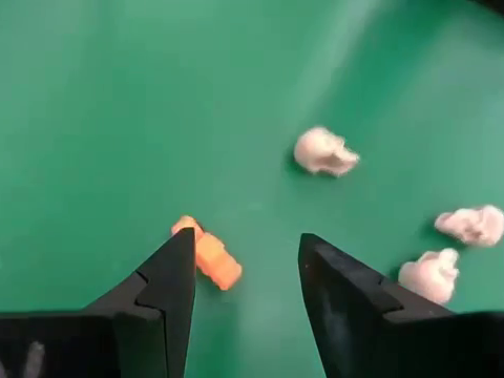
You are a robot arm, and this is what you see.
in gripper frame, up/down to the orange decoration in millimetres?
Answer: Down: 22mm
My fingers vs the orange decoration: how far apart, left to right in millimetres?
Answer: Left: 11mm
Would the hand remain short of the orange decoration following a 10mm forward move along its axis? (Y/N)
Answer: Y
